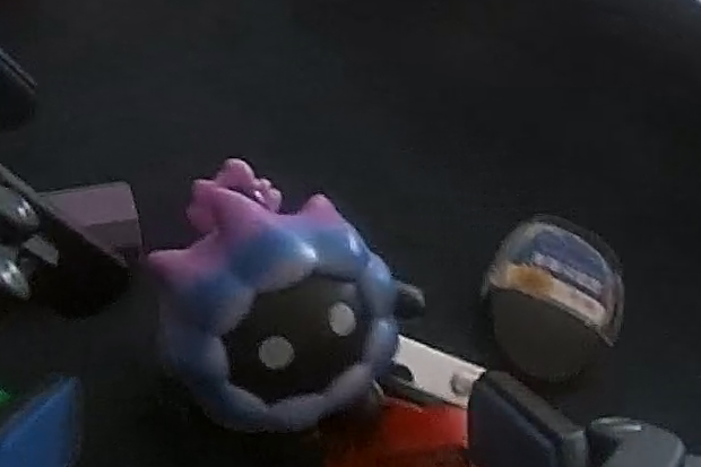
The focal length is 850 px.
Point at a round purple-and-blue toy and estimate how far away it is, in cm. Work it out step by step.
Pixel: (277, 308)
Edge pixels: (185, 385), (354, 229)
Size in pixels = sqrt((354 - 185)^2 + (385 - 229)^2) = 230 px
Physical size ≈ 4.8 cm
Distance from the camera = focal length * physical size / size in pixels = 850 * 4.8 / 230 = 17.7 cm
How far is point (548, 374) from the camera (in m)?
0.211
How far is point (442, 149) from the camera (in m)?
0.269
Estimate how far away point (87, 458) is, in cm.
18.3
